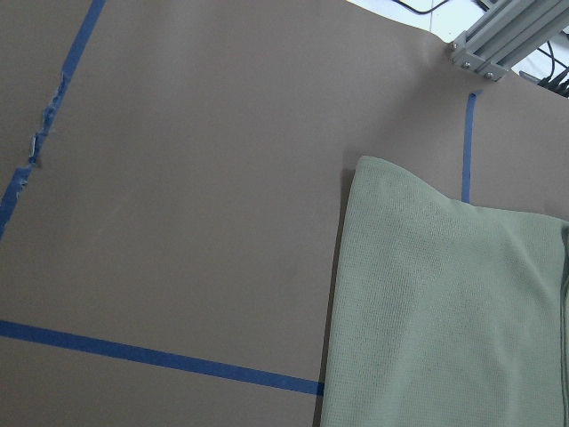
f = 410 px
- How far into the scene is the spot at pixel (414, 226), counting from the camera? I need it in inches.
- 16.0in
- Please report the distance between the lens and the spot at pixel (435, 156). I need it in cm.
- 43.9cm
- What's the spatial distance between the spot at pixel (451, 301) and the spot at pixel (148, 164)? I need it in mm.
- 303mm
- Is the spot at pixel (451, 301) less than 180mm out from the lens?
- No
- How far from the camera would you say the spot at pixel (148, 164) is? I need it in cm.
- 34.1cm
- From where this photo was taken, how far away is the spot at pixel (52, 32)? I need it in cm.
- 34.7cm
